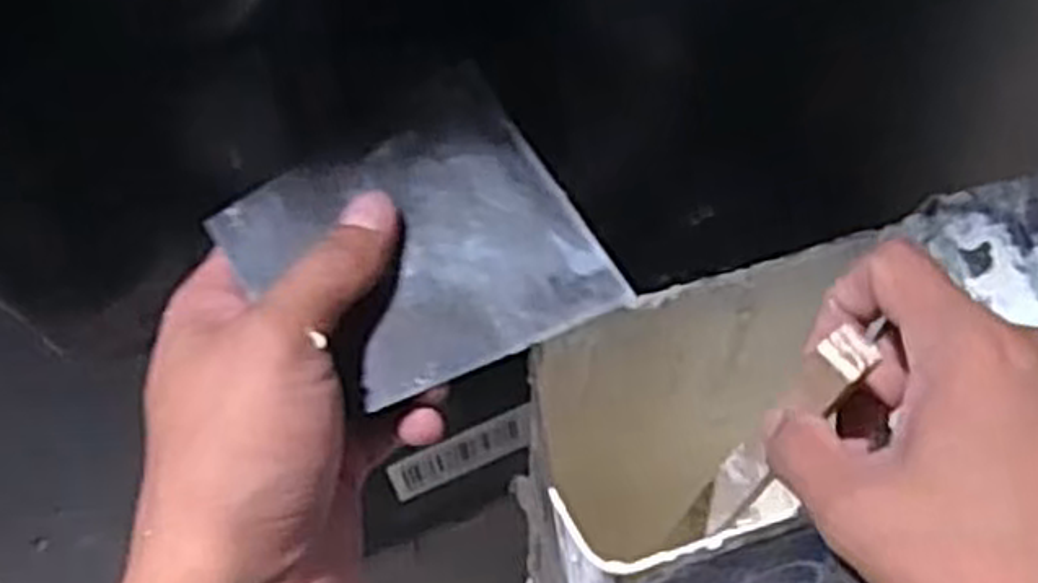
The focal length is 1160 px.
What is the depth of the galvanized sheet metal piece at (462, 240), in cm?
35.0
